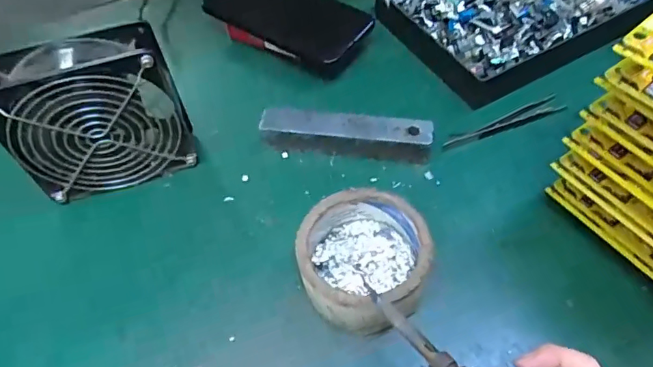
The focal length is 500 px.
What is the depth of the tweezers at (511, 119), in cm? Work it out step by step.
Edges: (444, 150), (563, 105)
Actual span parallel to the image plane ≈ 10.6 cm
Span in the image = √((563 − 444)² + (150 − 105)²) = 127 px
Depth = focal length × actual span ÷ span in the image = 500 × 10.6 ÷ 127 = 41.7 cm
